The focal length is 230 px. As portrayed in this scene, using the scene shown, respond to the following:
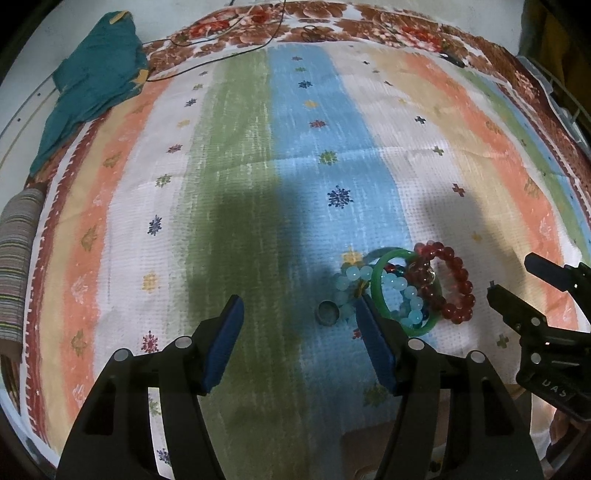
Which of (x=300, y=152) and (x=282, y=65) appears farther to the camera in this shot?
(x=282, y=65)

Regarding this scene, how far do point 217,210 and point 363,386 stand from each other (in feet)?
0.653

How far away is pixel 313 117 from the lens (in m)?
0.256

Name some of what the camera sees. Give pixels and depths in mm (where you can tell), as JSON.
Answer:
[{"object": "small dark ring", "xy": [327, 313]}, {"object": "teal garment", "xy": [96, 85]}, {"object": "striped cloth", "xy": [258, 166], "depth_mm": 226}, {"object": "green bangle", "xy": [384, 306]}, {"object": "red bead bracelet", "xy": [461, 288]}, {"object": "pale blue bead bracelet", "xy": [402, 291]}]

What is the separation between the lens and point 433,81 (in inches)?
12.29

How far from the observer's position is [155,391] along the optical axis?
13.3 cm

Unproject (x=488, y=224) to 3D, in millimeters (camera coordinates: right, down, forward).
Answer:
(211, -22, 188)

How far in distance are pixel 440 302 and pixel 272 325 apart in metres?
0.134

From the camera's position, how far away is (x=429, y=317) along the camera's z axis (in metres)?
0.155

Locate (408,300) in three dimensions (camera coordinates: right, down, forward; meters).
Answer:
(0.089, 0.047, 0.167)

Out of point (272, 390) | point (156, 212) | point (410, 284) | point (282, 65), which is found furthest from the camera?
point (282, 65)

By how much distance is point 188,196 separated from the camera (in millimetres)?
212

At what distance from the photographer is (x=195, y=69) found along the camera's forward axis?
34.9 cm

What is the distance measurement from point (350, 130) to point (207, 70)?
350 mm

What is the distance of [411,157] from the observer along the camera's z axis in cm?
22.2

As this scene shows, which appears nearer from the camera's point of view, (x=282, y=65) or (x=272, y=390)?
(x=272, y=390)

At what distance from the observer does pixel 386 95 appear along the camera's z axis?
27.6 centimetres

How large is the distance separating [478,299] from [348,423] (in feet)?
0.520
